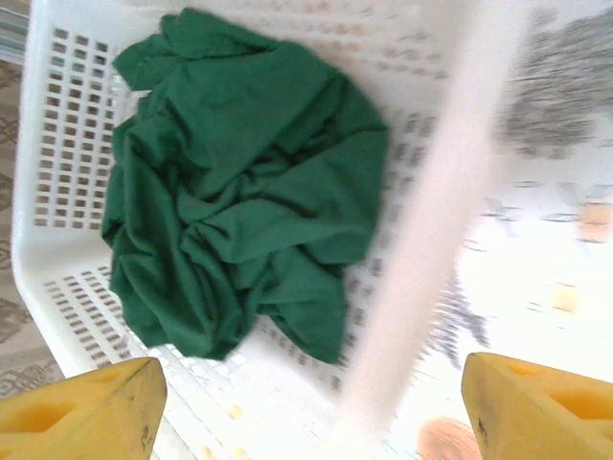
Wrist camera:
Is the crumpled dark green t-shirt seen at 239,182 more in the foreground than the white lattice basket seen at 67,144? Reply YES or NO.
YES
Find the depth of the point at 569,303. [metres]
Estimated at 0.157 metres.
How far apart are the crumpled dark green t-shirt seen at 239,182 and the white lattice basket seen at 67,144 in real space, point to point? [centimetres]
They're about 19.0 centimetres apart.
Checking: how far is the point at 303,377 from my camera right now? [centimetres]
Around 25.2 centimetres.
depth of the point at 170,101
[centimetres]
26.0 centimetres from the camera.
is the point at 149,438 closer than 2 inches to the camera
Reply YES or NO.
NO
